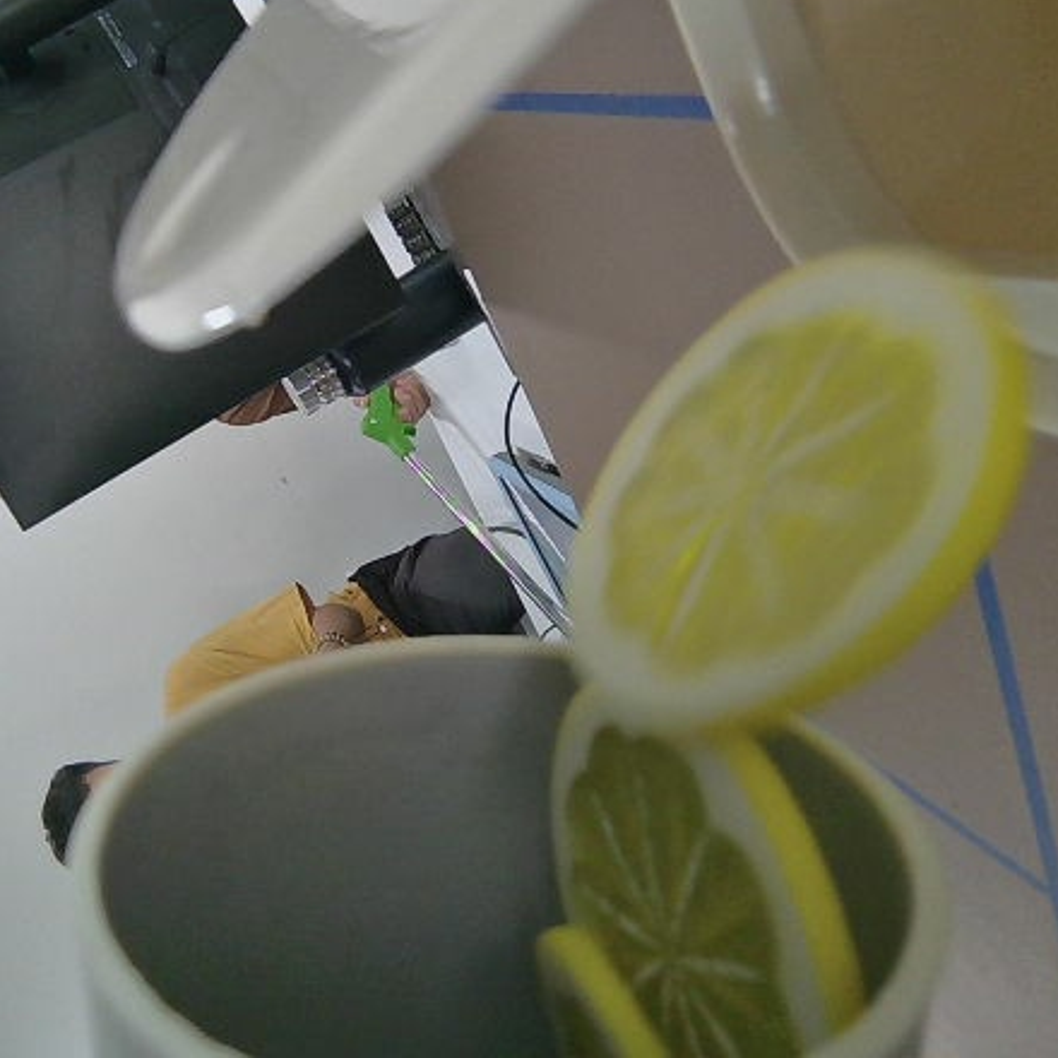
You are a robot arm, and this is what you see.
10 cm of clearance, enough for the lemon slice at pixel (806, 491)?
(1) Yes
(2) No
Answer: 1
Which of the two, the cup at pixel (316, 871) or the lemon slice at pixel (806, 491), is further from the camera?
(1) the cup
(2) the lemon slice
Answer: 1
